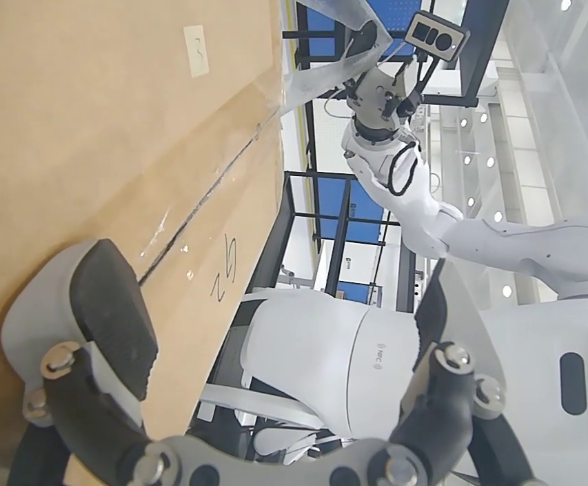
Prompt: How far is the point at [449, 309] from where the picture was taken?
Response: approximately 9.8 centimetres

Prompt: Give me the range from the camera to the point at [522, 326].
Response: approximately 43.4 centimetres

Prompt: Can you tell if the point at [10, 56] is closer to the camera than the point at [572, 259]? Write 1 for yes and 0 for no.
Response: 1

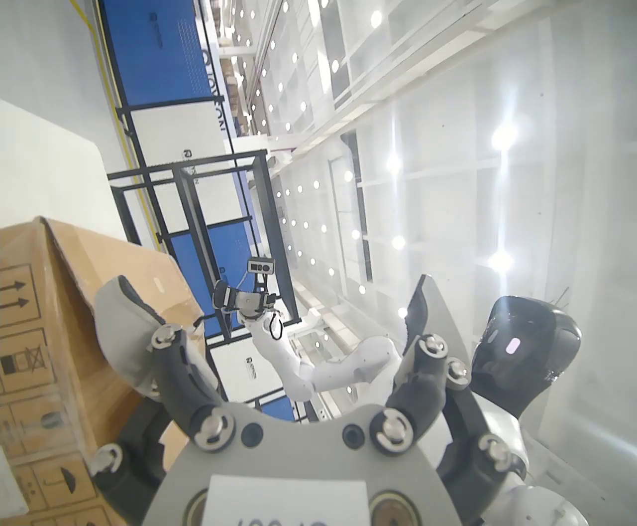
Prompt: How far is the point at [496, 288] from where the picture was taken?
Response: approximately 430.9 centimetres

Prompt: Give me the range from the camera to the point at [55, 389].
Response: approximately 12.3 centimetres

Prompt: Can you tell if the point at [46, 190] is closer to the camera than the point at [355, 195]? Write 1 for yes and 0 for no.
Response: 1

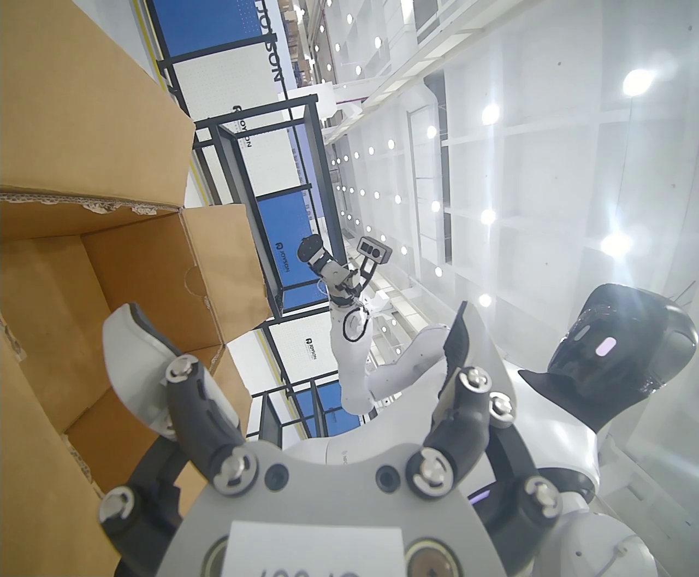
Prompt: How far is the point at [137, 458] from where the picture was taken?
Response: approximately 22.9 centimetres

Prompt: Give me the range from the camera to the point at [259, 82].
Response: approximately 240.3 centimetres

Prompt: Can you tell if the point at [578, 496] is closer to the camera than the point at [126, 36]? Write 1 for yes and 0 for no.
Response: 1

